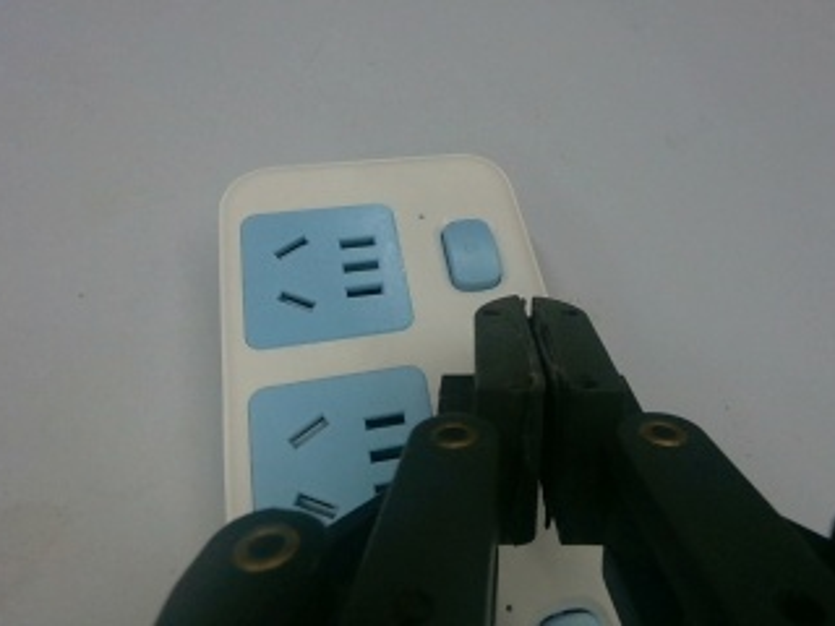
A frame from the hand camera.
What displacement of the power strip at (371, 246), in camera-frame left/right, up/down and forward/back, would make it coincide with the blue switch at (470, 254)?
Right by 22 millimeters, then down by 2 millimeters, then forward by 1 millimeter.
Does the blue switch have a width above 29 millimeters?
No.
